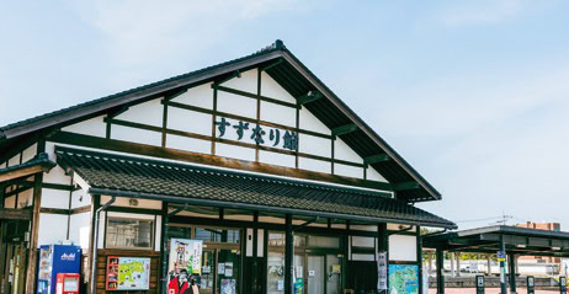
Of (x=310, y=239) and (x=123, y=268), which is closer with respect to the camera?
(x=123, y=268)

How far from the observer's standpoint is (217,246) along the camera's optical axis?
57.2 feet

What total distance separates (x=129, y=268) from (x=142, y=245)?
33.5 inches

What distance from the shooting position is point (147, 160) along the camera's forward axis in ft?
55.5

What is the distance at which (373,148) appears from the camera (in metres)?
22.0

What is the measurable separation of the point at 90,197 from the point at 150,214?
5.70ft

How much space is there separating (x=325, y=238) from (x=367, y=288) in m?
2.51

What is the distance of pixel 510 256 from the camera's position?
29901 millimetres

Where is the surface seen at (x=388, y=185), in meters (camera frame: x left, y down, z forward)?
(-4.14, 1.53, 23.19)

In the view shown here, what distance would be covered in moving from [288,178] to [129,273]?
7.16 metres

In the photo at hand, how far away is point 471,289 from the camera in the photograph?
40.8 metres

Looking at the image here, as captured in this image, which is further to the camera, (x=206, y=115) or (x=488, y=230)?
(x=488, y=230)

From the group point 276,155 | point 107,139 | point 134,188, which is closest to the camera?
point 134,188

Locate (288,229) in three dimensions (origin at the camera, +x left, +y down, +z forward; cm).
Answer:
(-13, 254, 1777)

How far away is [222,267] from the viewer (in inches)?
693

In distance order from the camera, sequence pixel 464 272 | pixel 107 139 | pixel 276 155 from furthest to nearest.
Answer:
1. pixel 464 272
2. pixel 276 155
3. pixel 107 139

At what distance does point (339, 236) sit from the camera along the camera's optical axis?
21.0 m

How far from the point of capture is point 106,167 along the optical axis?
15.1m

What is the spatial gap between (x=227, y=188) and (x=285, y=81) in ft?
17.9

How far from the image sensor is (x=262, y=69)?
19859mm

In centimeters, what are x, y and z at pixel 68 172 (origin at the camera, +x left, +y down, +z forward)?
(567, 68, 1497)

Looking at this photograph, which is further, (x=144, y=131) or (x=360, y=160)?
(x=360, y=160)

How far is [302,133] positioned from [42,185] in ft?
30.2
